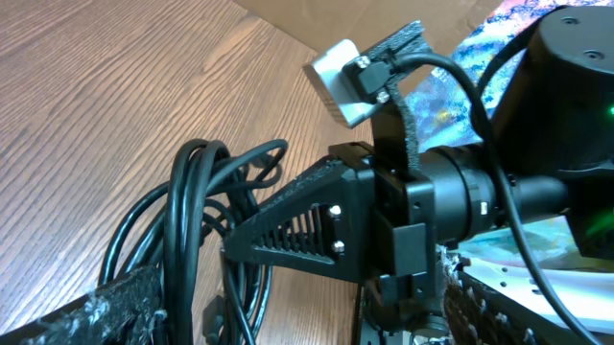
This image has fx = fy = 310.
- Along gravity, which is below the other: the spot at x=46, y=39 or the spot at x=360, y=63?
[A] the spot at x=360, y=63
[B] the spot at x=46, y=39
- B
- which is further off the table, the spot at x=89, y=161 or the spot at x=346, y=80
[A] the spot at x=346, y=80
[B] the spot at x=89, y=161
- A
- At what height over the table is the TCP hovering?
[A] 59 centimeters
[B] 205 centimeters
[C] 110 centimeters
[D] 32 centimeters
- D
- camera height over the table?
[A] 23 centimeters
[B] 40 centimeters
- B
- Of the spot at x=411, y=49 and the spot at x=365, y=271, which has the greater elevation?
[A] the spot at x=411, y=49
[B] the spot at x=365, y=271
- A
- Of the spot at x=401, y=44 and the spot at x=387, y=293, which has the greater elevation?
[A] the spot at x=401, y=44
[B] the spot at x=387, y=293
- A
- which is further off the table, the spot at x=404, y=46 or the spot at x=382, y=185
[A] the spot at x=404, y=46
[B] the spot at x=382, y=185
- A
